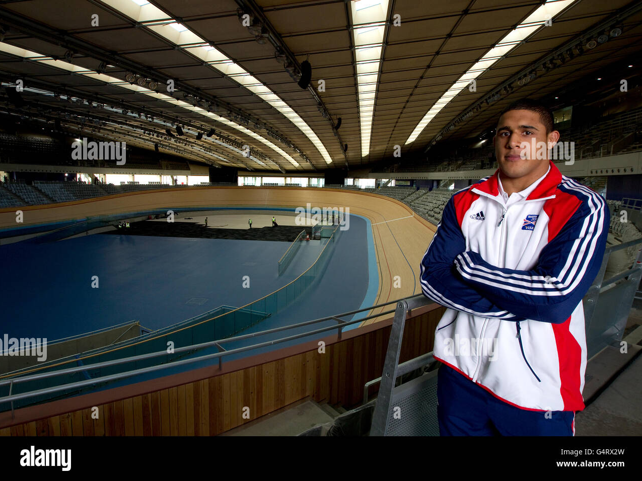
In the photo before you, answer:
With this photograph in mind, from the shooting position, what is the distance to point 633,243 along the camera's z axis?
2505 millimetres

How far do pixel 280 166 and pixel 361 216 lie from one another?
25.8m

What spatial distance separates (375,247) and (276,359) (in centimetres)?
1422

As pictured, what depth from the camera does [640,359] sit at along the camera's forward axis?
2467mm

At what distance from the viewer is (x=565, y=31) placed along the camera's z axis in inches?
391

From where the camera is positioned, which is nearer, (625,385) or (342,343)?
(625,385)

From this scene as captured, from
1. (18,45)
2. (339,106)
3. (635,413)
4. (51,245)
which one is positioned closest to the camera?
(635,413)

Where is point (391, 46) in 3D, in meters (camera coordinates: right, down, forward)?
(2.35, -6.44, 10.21)

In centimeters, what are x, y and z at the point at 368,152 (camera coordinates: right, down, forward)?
(557, -1032, 3629)

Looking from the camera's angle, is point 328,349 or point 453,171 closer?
point 328,349

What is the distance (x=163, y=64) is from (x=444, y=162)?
30.1 m

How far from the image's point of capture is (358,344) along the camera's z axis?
139 inches

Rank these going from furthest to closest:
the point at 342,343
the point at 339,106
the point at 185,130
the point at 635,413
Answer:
1. the point at 185,130
2. the point at 339,106
3. the point at 342,343
4. the point at 635,413

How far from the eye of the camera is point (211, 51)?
11394 mm

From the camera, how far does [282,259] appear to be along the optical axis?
14.6 metres

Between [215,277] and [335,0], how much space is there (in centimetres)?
1135

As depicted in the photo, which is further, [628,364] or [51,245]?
[51,245]

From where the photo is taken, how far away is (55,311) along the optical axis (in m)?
10.6

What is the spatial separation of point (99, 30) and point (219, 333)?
973cm

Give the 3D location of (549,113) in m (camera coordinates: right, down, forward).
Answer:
(1.05, -0.58, 1.41)

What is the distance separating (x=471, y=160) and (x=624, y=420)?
3090 cm

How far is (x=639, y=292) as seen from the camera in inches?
158

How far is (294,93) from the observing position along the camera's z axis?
1545 cm
